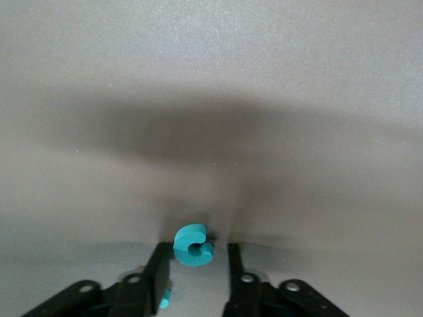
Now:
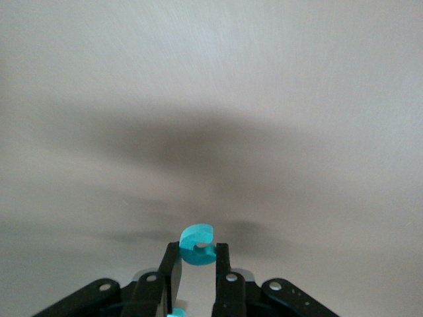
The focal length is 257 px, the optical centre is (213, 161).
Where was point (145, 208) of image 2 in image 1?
[106, 159]
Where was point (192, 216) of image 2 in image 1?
[169, 169]
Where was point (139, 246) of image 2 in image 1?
[103, 211]
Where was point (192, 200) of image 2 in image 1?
[167, 146]
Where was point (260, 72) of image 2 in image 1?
out of view
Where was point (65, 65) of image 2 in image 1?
out of view
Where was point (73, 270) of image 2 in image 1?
[24, 244]
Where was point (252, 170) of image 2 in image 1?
[246, 99]
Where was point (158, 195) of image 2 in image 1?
[121, 140]
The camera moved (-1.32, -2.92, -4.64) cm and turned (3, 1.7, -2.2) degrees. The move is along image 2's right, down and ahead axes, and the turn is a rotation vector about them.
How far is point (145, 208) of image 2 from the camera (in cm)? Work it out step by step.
Same point in image 1: (106, 159)
Lens distortion: small
With the camera's turn undone = (106, 159) rotated by (-3, -1.7, 2.2) degrees = (97, 168)
Shift in x = 97 - 145 = -48 px
Pixels from centre = 97 - 213 = -116 px
Depth = (focal length * move right - pixels from centre * move ahead) / shift = (257 * (-1.32) - (-116) * (-4.64)) / (-48) = (-339.24 - 538.24) / (-48) = -877.48 / (-48) = 18.3 cm
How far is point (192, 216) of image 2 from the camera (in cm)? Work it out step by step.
Same point in image 1: (169, 169)
Lens distortion: small
With the camera's turn undone = (169, 169) rotated by (-3, -1.7, 2.2) degrees = (160, 181)
Shift in y = 181 - 216 = -35 px
Pixels from centre = 181 - 161 = 20 px
Depth = (focal length * move down - pixels from centre * move ahead) / shift = (257 * (-2.92) - 20 * (-4.64)) / (-35) = (-750.44 - (-92.8)) / (-35) = -657.64 / (-35) = 18.8 cm
